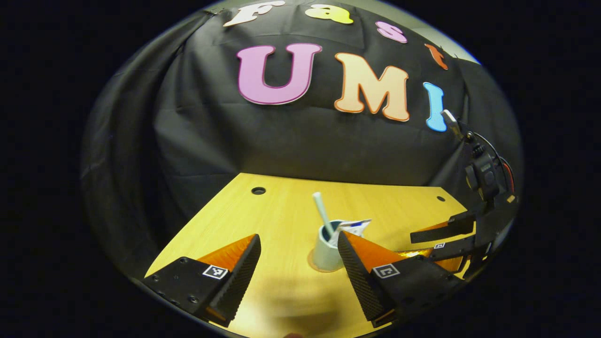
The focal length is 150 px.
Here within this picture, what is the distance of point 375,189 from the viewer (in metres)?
0.61

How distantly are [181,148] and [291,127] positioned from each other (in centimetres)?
50.8

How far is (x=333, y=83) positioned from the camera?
453 mm

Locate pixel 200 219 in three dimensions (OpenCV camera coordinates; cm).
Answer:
(-28.0, 15.2, 33.1)

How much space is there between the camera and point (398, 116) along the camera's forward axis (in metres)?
0.49

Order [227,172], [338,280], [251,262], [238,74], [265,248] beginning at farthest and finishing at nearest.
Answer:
[227,172] → [238,74] → [265,248] → [338,280] → [251,262]

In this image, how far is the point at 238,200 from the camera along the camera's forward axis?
1.482 feet

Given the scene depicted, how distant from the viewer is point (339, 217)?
42.2 centimetres

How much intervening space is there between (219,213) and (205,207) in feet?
0.20

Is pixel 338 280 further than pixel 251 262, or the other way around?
pixel 338 280

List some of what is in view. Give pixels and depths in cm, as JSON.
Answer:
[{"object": "round tan coaster", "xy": [315, 264], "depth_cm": 24.9}]

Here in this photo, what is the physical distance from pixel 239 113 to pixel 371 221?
2.066 feet

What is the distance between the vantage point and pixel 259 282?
0.20 m

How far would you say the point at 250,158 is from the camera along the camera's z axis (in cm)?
60.4

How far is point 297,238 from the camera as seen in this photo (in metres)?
0.33

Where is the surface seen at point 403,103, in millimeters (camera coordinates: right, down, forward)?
(440, -331, 466)

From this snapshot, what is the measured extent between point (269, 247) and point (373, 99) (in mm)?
650

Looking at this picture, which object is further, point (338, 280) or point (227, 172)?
point (227, 172)
